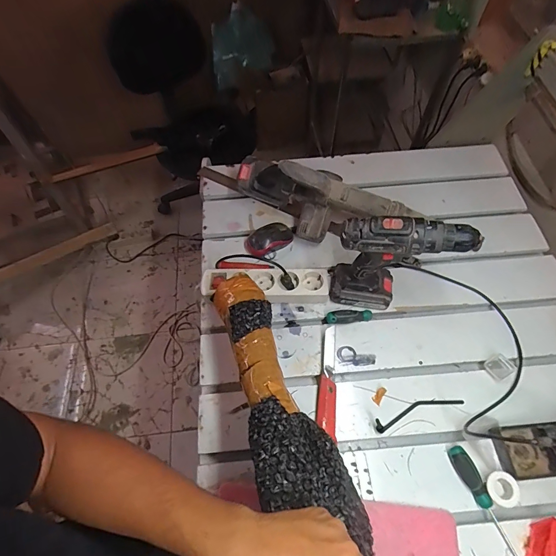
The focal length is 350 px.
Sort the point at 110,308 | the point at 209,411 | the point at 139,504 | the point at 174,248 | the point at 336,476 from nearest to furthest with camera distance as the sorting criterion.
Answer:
the point at 139,504, the point at 336,476, the point at 209,411, the point at 110,308, the point at 174,248

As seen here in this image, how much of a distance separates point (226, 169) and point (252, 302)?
422mm

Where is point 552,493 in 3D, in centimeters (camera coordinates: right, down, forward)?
(39.7, 31.2, 50.5)

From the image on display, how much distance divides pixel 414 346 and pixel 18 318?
1.63 m

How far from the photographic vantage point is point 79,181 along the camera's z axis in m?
1.83

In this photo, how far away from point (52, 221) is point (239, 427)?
148.9cm

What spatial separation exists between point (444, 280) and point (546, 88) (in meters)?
0.42

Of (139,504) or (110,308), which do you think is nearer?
(139,504)

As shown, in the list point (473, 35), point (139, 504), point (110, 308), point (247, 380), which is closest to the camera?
point (139, 504)

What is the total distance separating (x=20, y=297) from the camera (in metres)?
1.54

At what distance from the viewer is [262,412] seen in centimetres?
42.8

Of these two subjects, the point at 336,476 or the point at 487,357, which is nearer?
the point at 336,476

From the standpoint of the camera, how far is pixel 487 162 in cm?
79.5

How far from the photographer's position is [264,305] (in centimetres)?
52.5

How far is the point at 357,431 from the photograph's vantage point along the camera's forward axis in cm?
55.1

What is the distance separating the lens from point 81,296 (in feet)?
5.07

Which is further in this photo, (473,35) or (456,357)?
(473,35)

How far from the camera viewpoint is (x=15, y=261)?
1560mm

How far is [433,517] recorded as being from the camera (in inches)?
19.28

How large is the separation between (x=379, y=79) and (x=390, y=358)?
4.630 ft

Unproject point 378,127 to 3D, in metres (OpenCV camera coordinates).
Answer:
(0.535, -0.803, 1.861)

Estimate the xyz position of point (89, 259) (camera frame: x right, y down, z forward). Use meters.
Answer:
(-0.860, -0.085, 1.600)

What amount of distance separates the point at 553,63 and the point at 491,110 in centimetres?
12.9
